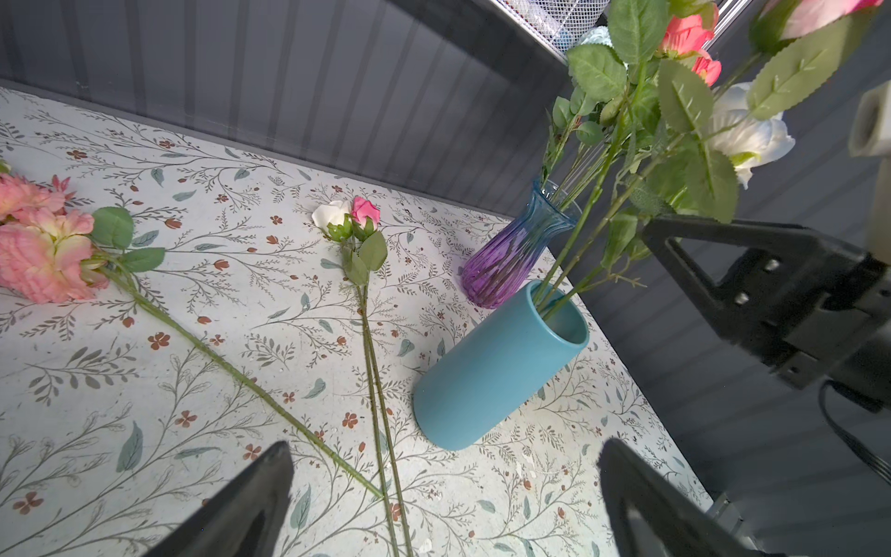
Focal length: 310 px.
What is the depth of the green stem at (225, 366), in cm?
29.4
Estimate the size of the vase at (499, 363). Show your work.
Real span ≈ 21.5 cm
Edge pixels: (423, 432), (568, 303)
Span in pixels = √((568 - 423)² + (432 - 303)²) = 194 px
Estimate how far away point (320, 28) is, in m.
0.469
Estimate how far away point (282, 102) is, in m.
0.525
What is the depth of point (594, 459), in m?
0.500
